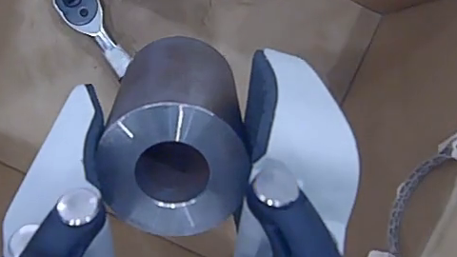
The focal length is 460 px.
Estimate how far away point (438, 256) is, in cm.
18.3
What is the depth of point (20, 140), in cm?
33.4
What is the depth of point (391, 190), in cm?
22.2
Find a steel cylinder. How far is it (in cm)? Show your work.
Pixel: (171, 161)
Edges: (149, 231), (211, 47)
Span in pixels = √((211 − 149)² + (231 − 47)²) = 194 px
Physical span ≈ 5.2 cm
Distance from the camera = focal length × physical span / span in pixels = 460 × 5.2 / 194 = 12.3 cm
